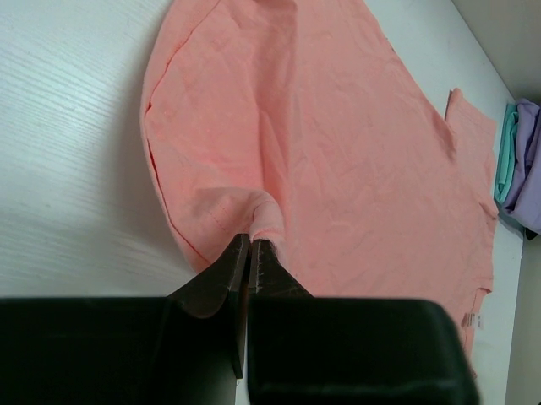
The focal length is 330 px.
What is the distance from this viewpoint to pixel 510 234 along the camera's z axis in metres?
0.685

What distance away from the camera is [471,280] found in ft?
1.818

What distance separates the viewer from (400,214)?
0.430 metres

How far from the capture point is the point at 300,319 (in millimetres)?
32

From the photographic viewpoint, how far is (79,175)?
8.49 inches

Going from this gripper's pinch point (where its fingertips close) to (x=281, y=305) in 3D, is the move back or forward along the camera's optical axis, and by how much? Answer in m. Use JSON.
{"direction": "back", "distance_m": 0.116}

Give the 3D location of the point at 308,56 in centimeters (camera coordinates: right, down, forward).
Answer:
(4.5, -15.1, 33.5)

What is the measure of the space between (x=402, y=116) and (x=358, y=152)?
0.111 m

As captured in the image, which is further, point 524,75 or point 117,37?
point 524,75

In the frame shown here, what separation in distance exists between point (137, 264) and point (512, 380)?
805 millimetres

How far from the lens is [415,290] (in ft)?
1.474

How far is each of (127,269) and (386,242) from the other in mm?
306

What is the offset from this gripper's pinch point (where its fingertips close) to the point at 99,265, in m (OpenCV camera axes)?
(-0.106, 0.024, 0.074)

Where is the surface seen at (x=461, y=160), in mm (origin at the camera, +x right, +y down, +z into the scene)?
(320, -73, 534)

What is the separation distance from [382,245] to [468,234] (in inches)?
9.69

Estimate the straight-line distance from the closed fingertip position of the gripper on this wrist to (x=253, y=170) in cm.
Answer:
14.9

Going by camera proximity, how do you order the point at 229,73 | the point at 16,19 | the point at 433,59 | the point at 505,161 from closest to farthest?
the point at 16,19
the point at 229,73
the point at 433,59
the point at 505,161

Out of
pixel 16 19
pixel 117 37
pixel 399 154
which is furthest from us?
pixel 399 154

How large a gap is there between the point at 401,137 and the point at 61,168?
0.390m

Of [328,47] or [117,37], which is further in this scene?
[328,47]

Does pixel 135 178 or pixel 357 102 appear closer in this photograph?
pixel 135 178

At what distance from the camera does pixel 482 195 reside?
0.576 m

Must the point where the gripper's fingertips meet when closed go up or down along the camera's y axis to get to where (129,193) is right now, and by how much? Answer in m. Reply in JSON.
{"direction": "up", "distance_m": 0.025}

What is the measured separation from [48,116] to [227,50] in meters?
0.150

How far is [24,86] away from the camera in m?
0.198

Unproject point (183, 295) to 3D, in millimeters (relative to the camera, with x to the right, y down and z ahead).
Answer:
(-19, 22, 79)

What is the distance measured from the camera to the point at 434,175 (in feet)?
1.588
